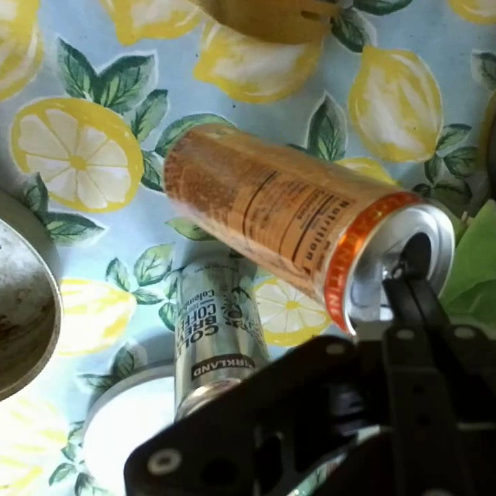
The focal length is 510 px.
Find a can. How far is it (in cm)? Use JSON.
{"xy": [221, 353], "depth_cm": 27.6}
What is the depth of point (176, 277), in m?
0.385
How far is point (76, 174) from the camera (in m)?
0.333
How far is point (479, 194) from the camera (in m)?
0.411
